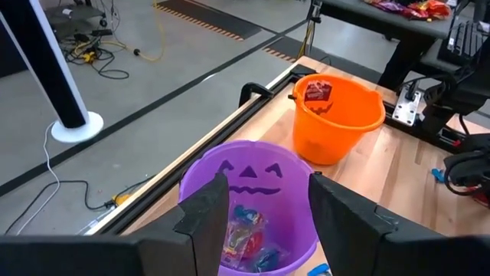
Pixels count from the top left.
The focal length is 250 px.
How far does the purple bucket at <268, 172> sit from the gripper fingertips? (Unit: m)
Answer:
0.273 metres.
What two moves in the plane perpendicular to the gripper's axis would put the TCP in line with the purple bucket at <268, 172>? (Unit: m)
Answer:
Right by 0.021 metres and down by 0.121 metres.
